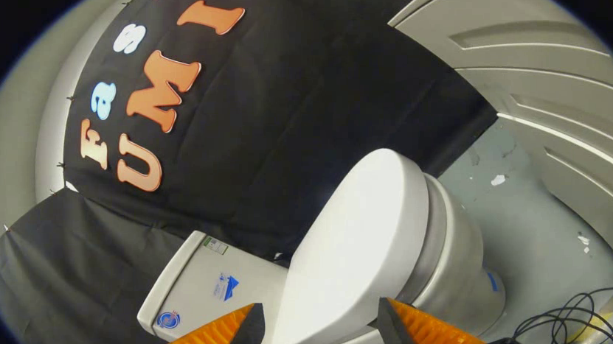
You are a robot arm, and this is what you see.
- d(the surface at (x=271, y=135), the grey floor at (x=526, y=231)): 1046 millimetres
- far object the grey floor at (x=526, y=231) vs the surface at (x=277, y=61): the surface at (x=277, y=61)
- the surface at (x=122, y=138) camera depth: 1106 millimetres
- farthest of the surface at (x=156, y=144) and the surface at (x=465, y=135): the surface at (x=156, y=144)
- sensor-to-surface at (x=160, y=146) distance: 1128 millimetres
